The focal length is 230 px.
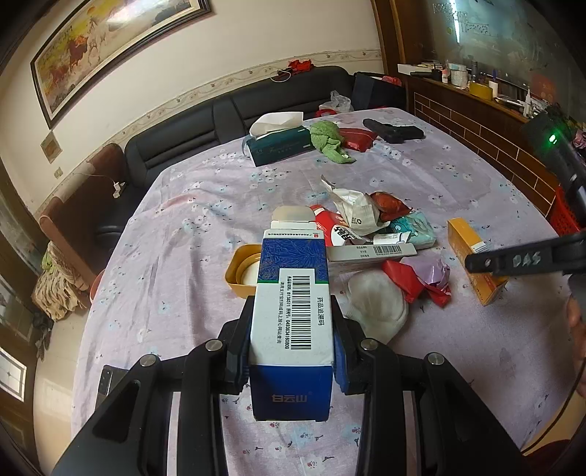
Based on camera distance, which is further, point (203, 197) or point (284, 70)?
point (284, 70)

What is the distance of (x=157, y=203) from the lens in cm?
50.1

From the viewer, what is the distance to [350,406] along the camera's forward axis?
15.7 centimetres

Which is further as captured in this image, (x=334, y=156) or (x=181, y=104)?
(x=181, y=104)

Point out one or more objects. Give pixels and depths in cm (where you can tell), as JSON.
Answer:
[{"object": "yellow lid", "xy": [244, 269], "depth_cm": 28.7}, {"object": "phone", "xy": [108, 381]}]

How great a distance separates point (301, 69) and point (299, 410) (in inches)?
67.79

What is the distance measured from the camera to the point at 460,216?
0.884 feet

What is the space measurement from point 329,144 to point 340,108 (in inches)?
38.64

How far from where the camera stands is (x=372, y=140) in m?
0.460

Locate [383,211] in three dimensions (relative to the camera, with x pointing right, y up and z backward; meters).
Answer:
(0.116, 0.040, -0.267)

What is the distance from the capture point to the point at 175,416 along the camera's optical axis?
0.539 feet

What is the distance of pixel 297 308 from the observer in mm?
92

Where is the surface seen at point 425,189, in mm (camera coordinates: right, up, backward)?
(227, 91, -324)

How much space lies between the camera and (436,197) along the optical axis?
30.8 cm

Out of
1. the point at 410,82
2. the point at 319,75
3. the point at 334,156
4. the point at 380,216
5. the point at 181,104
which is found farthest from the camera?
the point at 181,104

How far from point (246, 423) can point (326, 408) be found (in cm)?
14.8

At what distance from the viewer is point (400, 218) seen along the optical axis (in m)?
0.266

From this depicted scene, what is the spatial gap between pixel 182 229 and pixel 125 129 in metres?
1.820
